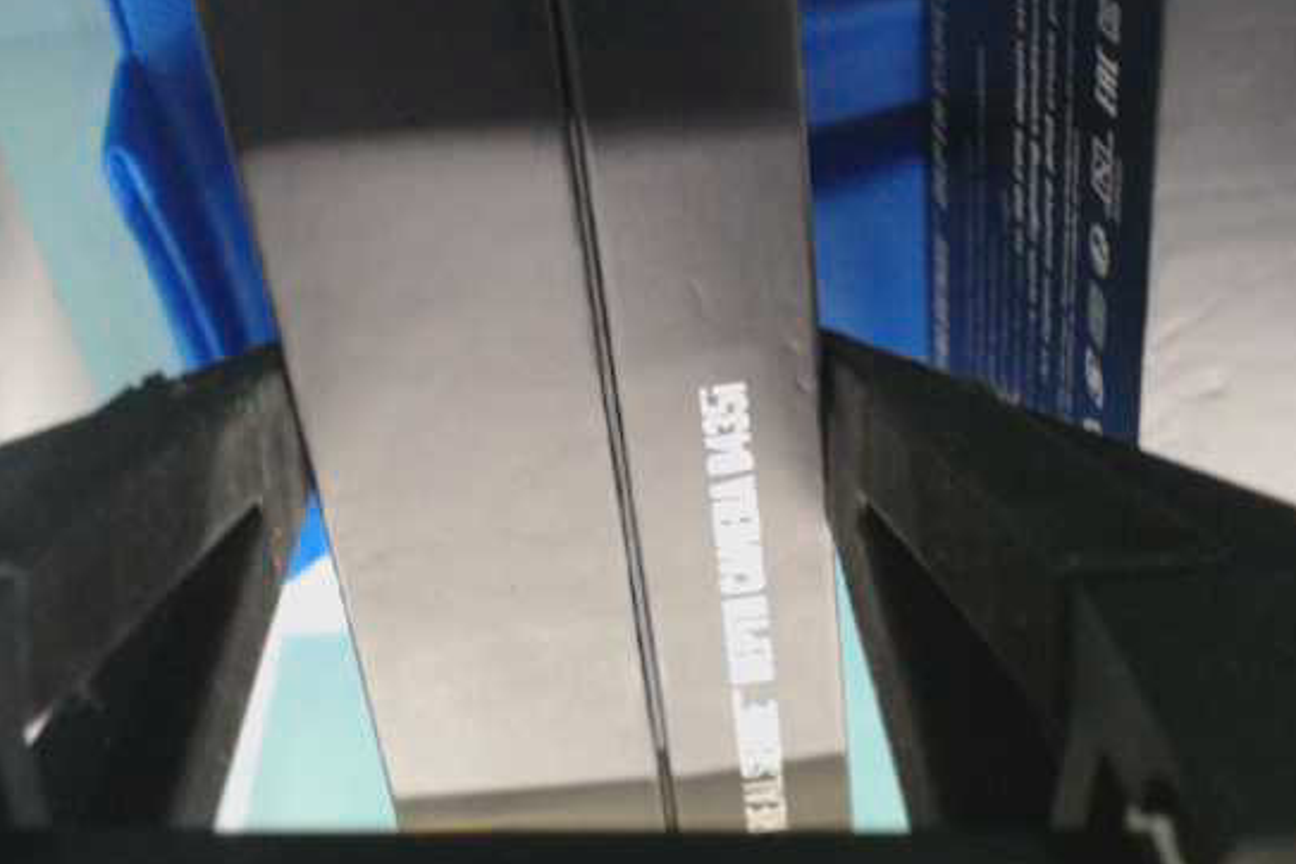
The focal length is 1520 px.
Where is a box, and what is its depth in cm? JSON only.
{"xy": [502, 32], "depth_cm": 12.9}
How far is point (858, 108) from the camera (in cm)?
21.4
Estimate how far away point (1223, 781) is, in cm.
8.1
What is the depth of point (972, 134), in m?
0.192
